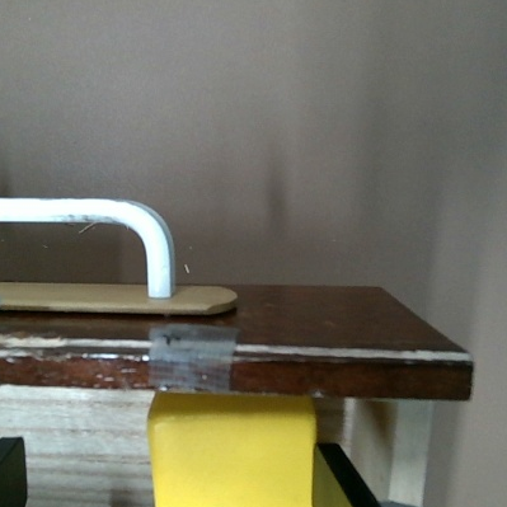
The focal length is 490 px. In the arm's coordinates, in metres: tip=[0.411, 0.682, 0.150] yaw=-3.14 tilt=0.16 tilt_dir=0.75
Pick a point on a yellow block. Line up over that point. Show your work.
Yellow block: pixel (233, 455)
Spot straight below the gripper: (174, 452)
Gap right in the picture ≈ 0.020 m
Gap up in the picture ≈ 0.010 m
Picture right, in the arm's axes = (cos(yaw), sin(yaw)) = (cos(-3.14), sin(-3.14)) = (-1.000, -0.002)
Picture up, in the arm's axes = (-sin(yaw), cos(yaw)) = (0.002, -1.000)
Move = gap right * picture right + gap up * picture up = 0.020 * (-1.000, -0.002) + 0.010 * (0.002, -1.000) = (-0.020, -0.010) m
New position = tip + move = (0.411, 0.682) + (-0.020, -0.010) = (0.391, 0.672) m
Distance to move = sqrt((-0.020)^2 + (-0.010)^2) = 0.022 m
Already lined up (within 0.02 m)? 0.022 >= 0.02, so no
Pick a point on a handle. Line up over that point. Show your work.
Handle: pixel (140, 217)
Spot straight below the gripper: (174, 452)
Gap right in the picture ≈ -0.009 m
Gap up in the picture ≈ 0.078 m
Picture right, in the arm's axes = (cos(yaw), sin(yaw)) = (cos(-3.14), sin(-3.14)) = (-1.000, -0.002)
Picture up, in the arm's axes = (-sin(yaw), cos(yaw)) = (0.002, -1.000)
Move = gap right * picture right + gap up * picture up = -0.009 * (-1.000, -0.002) + 0.078 * (0.002, -1.000) = (0.009, -0.078) m
New position = tip + move = (0.411, 0.682) + (0.009, -0.078) = (0.420, 0.604) m
Distance to move = sqrt(0.009^2 + (-0.078)^2) = 0.079 m
Already lined up (within 0.02 m)? 0.079 >= 0.02, so no
